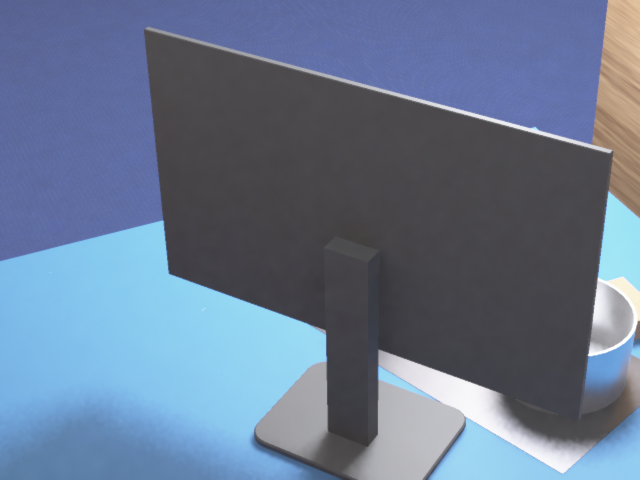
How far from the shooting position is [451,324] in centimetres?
148.1

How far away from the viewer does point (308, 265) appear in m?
1.55

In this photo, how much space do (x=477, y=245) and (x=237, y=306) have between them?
0.54 metres

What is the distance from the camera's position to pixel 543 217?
4.407 ft

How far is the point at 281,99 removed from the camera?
56.87 inches

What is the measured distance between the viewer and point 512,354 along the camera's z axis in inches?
57.37

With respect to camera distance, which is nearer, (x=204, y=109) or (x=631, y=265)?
(x=204, y=109)

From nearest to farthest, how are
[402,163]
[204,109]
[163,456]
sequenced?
1. [402,163]
2. [204,109]
3. [163,456]

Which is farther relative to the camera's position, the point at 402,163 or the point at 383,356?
the point at 383,356

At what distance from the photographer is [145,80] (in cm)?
382.7

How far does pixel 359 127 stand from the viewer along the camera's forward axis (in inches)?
55.43

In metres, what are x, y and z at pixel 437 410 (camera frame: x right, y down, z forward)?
(0.143, 0.208, 1.667)

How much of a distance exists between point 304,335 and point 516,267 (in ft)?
1.57

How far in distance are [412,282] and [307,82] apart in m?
0.25

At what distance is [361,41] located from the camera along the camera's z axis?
13.123ft

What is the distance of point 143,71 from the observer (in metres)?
3.87

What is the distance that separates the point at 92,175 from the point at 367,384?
1.99 metres

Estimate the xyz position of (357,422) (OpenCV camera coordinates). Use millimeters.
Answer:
(44, 214, 1604)

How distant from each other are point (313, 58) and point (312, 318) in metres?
2.40

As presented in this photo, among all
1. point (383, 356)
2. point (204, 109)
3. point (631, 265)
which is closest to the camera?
point (204, 109)

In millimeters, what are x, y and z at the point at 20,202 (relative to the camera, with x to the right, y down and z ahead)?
(-729, -91, 3325)

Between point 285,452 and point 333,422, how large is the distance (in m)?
0.07

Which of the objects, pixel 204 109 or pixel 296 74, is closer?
pixel 296 74
